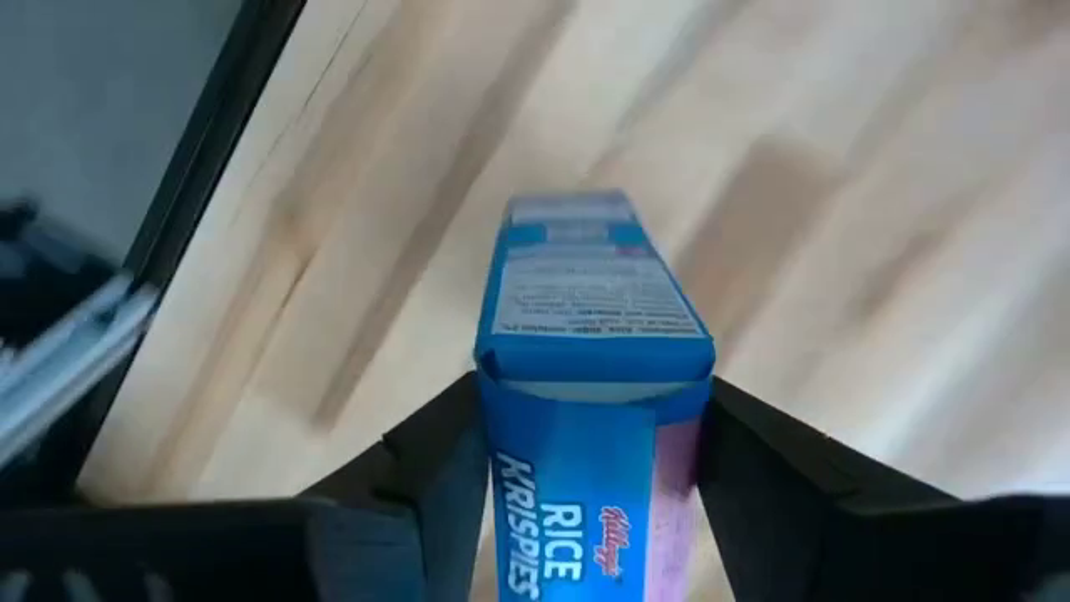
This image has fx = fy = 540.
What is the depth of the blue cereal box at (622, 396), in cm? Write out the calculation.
Actual span ≈ 3.7 cm
Opposite edges: (482, 396), (709, 396)
Apparent span = 709 - 482 = 227 px
Distance from the camera = focal length × actual span / apparent span = 540 × 3.7 / 227 = 8.8 cm
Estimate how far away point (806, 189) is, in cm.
22.2
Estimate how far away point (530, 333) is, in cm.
8.9
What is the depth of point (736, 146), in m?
0.22
